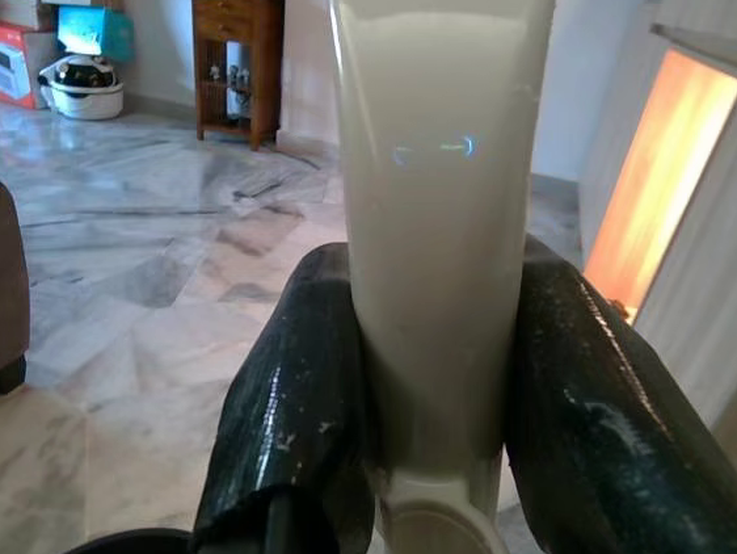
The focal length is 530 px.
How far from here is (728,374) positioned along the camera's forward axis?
24.22 inches

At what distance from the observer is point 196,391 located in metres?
1.153

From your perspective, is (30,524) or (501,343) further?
(30,524)

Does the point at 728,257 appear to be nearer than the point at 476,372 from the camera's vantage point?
No

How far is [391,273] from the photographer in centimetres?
6.0

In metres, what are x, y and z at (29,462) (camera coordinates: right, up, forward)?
(-0.612, -0.335, 0.959)

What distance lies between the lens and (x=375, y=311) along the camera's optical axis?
0.063m

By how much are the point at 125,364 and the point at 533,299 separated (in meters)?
1.287

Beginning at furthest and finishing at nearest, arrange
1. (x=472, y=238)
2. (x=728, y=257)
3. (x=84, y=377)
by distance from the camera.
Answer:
(x=84, y=377), (x=728, y=257), (x=472, y=238)

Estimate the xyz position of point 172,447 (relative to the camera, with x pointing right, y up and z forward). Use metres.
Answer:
(-0.376, -0.325, 1.020)

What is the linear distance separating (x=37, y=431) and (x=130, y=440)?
0.179m

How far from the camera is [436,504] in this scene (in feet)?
0.226

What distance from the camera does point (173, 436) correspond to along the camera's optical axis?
1042 mm

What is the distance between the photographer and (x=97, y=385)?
1.140 meters

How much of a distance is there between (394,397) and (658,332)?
93.4 centimetres

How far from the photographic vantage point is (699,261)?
0.796m

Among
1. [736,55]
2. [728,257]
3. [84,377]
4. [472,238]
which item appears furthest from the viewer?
[84,377]

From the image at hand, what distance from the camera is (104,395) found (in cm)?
111.6

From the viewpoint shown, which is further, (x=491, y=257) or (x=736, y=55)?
(x=736, y=55)

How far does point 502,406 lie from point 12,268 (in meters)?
1.096

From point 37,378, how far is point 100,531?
1.402 feet

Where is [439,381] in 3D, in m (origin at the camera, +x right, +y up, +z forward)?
(0.009, -0.013, 0.064)

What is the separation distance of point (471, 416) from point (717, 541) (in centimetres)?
3.9
